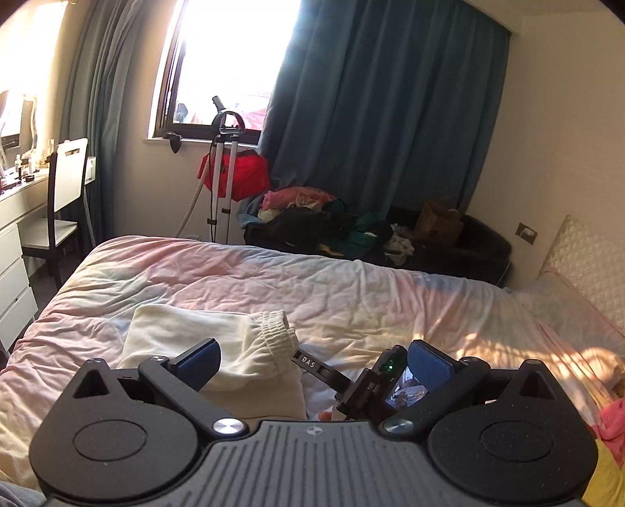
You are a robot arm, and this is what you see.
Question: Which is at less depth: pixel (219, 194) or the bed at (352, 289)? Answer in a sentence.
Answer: Between pixel (219, 194) and the bed at (352, 289), the lens is nearest to the bed at (352, 289).

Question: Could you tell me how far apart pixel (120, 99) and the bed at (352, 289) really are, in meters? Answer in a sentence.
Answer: The Euclidean distance from pixel (120, 99) to the bed at (352, 289) measures 1.9 m.

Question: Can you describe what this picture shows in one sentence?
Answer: A bedroom seen from above a dark robotic gripper or similar device, with a pastel-coloured bed holding a folded white garment, and a window, blue curtains and a pile of clothes behind it.

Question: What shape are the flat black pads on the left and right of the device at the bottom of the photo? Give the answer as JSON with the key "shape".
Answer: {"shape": "round"}

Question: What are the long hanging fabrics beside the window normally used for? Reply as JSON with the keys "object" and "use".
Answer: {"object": "curtains", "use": "covering a window to block light and give privacy"}

